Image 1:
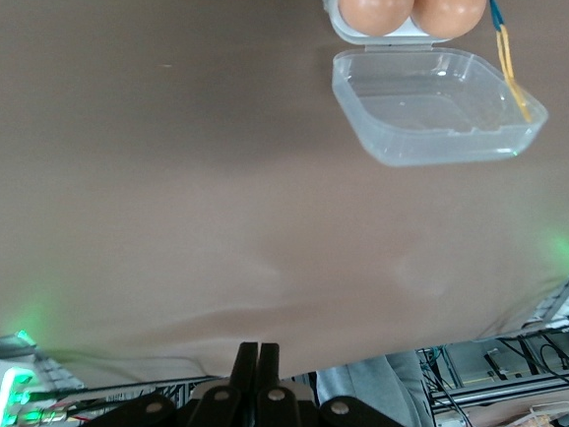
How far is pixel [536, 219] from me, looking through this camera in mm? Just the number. 517
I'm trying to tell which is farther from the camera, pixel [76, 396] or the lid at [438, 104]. pixel [76, 396]
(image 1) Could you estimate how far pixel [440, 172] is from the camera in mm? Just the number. 414
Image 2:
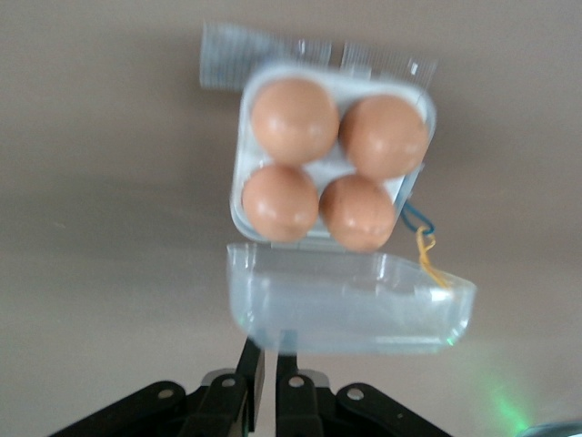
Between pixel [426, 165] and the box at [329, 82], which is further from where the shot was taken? pixel [426, 165]
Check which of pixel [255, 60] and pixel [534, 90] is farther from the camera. pixel [534, 90]
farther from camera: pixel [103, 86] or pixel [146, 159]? pixel [146, 159]
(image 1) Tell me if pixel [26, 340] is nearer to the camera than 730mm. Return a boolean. true
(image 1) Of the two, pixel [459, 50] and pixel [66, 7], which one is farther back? pixel [459, 50]
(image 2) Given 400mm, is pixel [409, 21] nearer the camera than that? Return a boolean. true
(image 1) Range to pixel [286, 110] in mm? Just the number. 324
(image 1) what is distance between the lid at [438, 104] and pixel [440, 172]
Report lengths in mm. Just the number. 152
